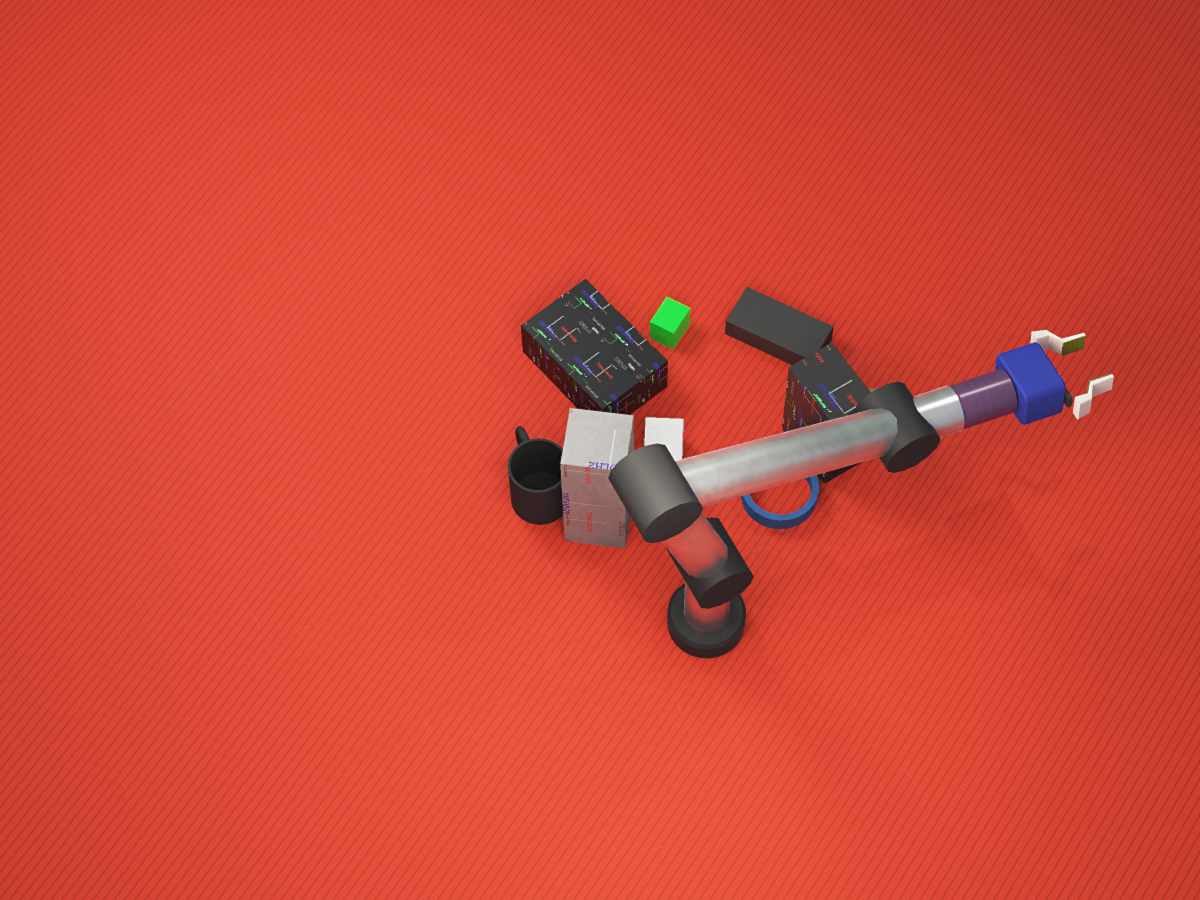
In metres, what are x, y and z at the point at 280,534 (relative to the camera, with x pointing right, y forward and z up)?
(-0.377, 2.932, -0.100)

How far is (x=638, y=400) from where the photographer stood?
2987 mm

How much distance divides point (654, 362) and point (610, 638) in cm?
34.0

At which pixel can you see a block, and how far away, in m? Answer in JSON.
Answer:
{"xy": [669, 323], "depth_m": 3.014}

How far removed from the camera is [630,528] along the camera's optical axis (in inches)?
115.36

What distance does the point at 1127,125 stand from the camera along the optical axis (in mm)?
3192

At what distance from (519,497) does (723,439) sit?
0.269 m

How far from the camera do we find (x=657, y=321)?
301.5cm

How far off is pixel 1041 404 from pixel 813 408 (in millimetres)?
266

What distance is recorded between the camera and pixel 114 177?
10.407 ft

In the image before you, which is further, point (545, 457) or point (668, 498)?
point (545, 457)

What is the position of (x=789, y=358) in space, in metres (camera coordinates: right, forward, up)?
(0.230, 3.020, 0.111)

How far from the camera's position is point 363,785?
2.784 m

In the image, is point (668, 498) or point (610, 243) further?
point (610, 243)

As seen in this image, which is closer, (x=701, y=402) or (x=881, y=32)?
(x=701, y=402)

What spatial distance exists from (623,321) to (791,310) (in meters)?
0.210

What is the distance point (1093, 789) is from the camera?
2772 mm

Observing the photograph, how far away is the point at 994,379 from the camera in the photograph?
2.745 m
